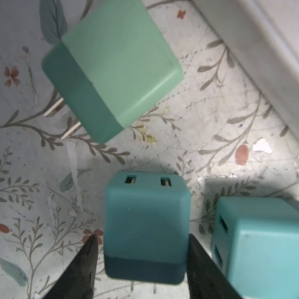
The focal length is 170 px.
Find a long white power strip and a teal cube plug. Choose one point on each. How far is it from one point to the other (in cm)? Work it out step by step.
Long white power strip: pixel (291, 74), depth ≈ 5.9 cm
Teal cube plug: pixel (145, 226), depth ≈ 7.6 cm
Gap across the image ≈ 7.5 cm
Depth gap = 7.6 - 5.9 = 1.7 cm
Straight-line distance = √(gap across the image² + depth gap²) = √(7.5² + 1.7²) = 7.7 cm
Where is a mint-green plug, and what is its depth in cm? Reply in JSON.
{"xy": [113, 74], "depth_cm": 6.5}
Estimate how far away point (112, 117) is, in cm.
6.8
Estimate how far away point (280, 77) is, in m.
0.063
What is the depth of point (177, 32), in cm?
8.5
